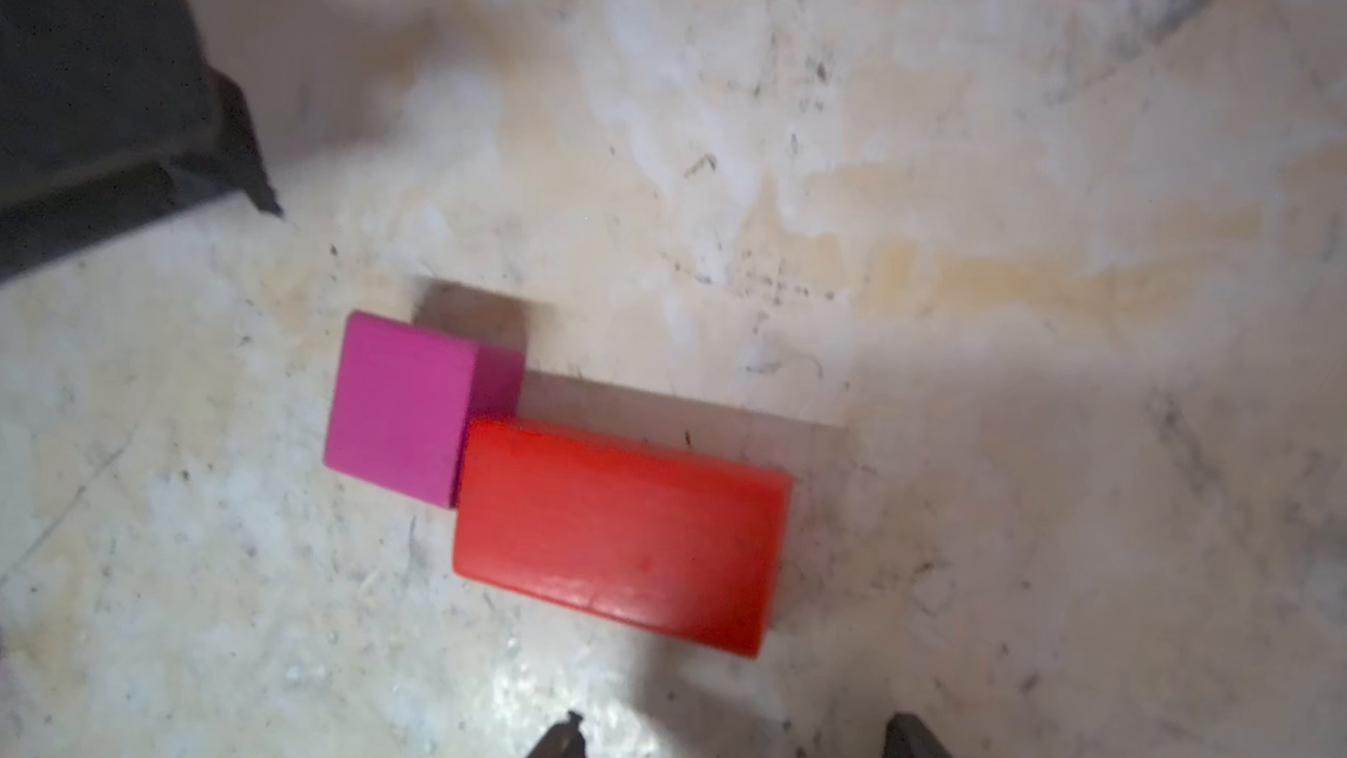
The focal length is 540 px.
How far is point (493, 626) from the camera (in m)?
0.119
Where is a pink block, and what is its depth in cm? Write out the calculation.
Location: (419, 381)
Endpoints: (399, 491), (440, 333)
Apparent size = √((440 − 399)² + (491 − 333)²) = 163 px
Actual size ≈ 3.0 cm
Distance = focal length × actual size ÷ apparent size = 540 × 3.0 ÷ 163 = 9.9 cm
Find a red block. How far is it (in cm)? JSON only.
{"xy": [618, 529], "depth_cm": 9.6}
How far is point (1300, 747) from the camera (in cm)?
8.6
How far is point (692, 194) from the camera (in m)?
0.106
